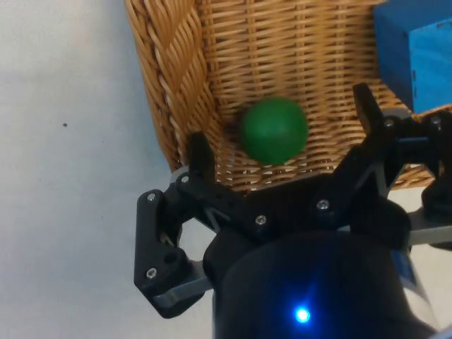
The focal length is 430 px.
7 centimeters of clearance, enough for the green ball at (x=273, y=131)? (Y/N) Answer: Y
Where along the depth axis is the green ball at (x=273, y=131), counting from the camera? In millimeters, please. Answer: 262 millimeters
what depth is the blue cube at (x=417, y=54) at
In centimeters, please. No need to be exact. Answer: 22 centimeters
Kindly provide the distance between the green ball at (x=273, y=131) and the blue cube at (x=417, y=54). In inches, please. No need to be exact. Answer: 3 inches
